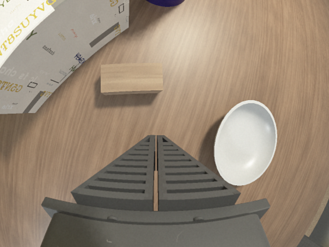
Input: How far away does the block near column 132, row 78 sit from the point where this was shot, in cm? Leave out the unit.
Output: 12.7
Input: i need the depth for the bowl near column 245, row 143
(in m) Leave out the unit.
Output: 0.176
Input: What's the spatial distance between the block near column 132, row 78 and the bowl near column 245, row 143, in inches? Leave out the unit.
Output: 5.8
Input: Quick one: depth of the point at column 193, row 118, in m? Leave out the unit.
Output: 0.164
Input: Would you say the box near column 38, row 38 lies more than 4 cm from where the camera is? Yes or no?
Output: Yes
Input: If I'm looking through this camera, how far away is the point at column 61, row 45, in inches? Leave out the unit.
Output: 3.4
